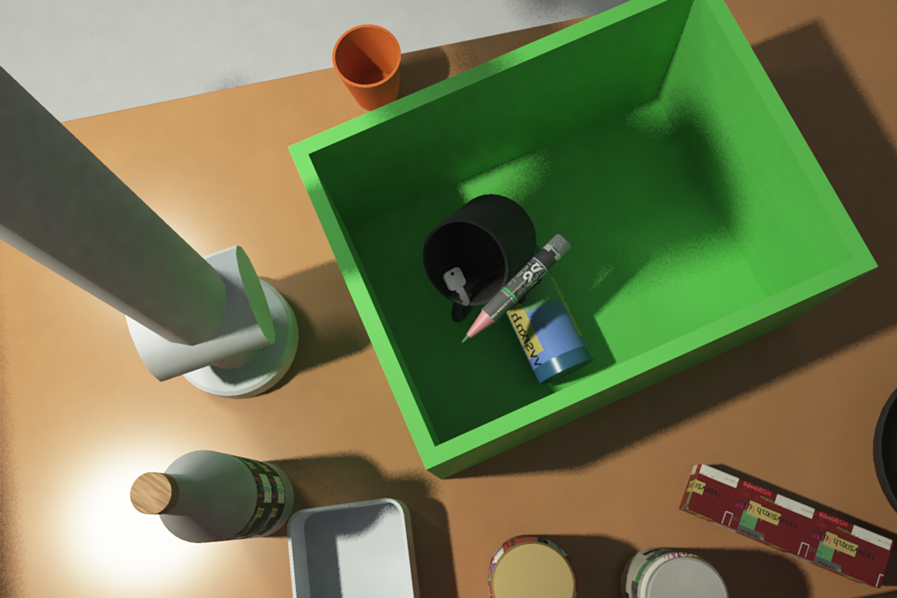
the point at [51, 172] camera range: 0.498 m
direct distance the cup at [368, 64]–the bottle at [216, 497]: 0.525 m
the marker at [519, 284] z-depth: 0.826 m
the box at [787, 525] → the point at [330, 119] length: 0.639 m
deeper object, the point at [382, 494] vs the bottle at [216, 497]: the point at [382, 494]
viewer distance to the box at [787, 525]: 0.870 m
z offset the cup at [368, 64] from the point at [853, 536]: 0.161 m
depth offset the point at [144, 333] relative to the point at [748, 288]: -0.159 m
